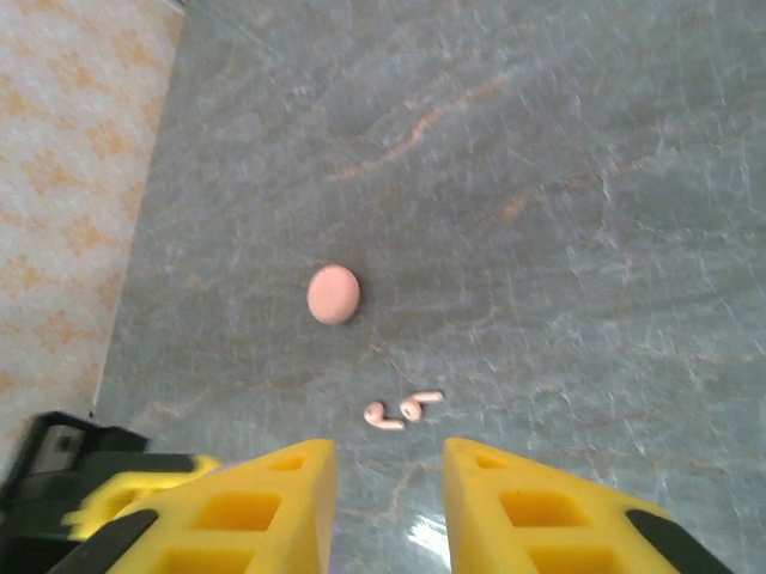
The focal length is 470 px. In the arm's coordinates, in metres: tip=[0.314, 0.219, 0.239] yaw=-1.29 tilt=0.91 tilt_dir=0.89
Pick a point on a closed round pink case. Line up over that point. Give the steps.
Closed round pink case: pixel (333, 294)
Going straight down, the gripper lands at: (617, 420)
Gap right in the picture ≈ -0.198 m
Gap up in the picture ≈ 0.096 m
Picture right, in the arm's axes = (cos(yaw), sin(yaw)) = (cos(-1.29), sin(-1.29)) = (0.277, -0.961)
Picture up, in the arm's axes = (-sin(yaw), cos(yaw)) = (0.961, 0.277)
Move = gap right × picture right + gap up × picture up = -0.198 × (0.277, -0.961) + 0.096 × (0.961, 0.277) = (0.037, 0.217) m
New position = tip + move = (0.314, 0.219) + (0.037, 0.217) = (0.351, 0.436) m
Distance to move = √(0.037² + 0.217²) = 0.220 m
Already lined up (within 0.02 m)? 0.220 ≥ 0.02, so no
